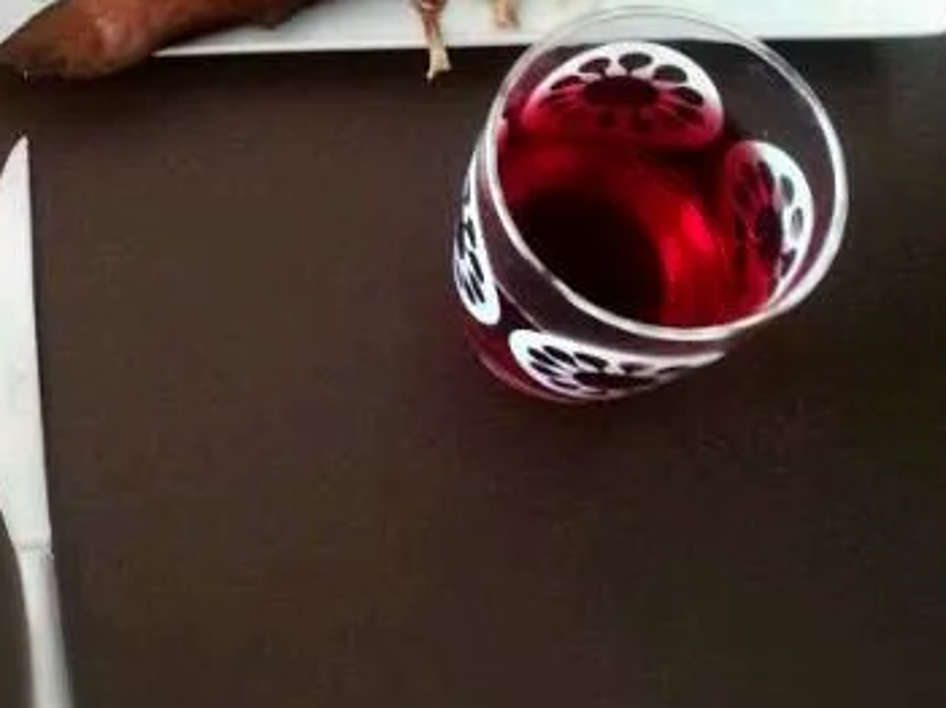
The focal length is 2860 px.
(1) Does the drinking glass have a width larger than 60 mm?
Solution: yes
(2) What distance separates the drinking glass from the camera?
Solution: 716 mm
